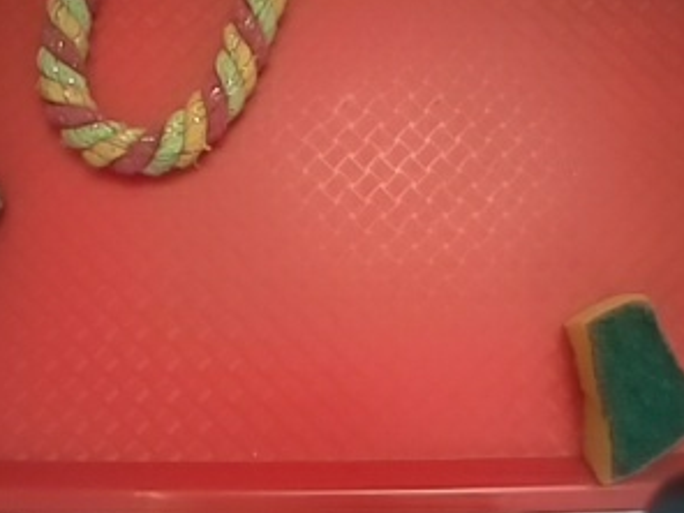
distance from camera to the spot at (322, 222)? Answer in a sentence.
The depth is 0.290 m.
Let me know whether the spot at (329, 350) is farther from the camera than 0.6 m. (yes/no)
No
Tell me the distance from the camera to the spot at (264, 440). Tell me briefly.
Depth: 0.282 m.
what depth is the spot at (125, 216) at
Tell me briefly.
Roughly 0.291 m.
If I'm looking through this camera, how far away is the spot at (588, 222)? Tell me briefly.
About 0.290 m.
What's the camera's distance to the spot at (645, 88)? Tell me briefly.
Depth: 0.295 m.
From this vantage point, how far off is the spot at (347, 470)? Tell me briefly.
About 0.275 m.
